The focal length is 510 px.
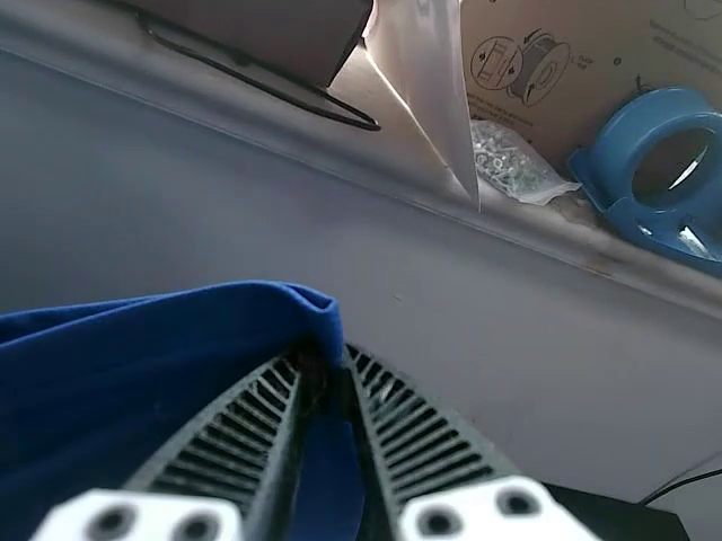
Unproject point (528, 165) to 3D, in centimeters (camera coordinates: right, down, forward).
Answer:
(12.3, -7.0, 36.5)

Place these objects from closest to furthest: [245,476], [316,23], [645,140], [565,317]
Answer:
[245,476] → [316,23] → [645,140] → [565,317]

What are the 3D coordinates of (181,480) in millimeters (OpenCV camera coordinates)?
(-28, 35, 84)

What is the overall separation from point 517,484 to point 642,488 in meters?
0.610

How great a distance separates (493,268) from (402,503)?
32.5 cm

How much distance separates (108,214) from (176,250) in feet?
0.163

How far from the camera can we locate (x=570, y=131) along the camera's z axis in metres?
0.385

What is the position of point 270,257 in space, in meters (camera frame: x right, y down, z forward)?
(-0.063, -0.004, 0.376)

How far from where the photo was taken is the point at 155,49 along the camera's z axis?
273 millimetres

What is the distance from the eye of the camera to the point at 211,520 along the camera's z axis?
0.073m

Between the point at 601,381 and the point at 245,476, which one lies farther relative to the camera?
the point at 601,381

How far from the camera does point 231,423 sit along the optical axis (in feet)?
0.321

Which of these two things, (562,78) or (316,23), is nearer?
(316,23)

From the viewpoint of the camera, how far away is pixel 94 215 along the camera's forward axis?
1.145 feet

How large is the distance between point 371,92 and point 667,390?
1.247 feet

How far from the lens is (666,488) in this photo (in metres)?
0.563

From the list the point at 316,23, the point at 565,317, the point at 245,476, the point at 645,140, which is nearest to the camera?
the point at 245,476

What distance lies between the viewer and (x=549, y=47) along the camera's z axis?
350 mm

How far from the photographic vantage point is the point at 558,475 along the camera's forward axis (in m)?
0.547

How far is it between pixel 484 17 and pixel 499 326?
23.3 cm

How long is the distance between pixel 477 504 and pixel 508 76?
1.143 feet

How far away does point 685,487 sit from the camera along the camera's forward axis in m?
0.555

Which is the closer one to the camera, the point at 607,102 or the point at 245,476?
the point at 245,476
